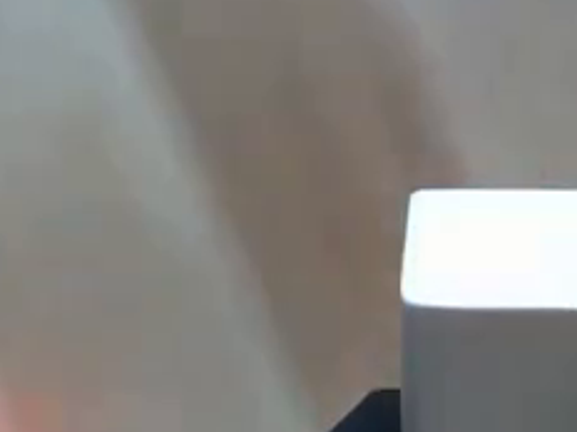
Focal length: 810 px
pixel (294,296) z-depth	15.3 cm.
farthest of pixel (386,415) and pixel (386,383)	Pixel (386,383).
camera-to-pixel (197,45) distance	14.9 cm.
line length pixel (197,45) to pixel (341,63)	2.5 cm.
dist pixel (125,38) to pixel (16,23)	1.9 cm.
depth to pixel (16,23)	15.3 cm.
pixel (125,38) camera distance	15.1 cm.
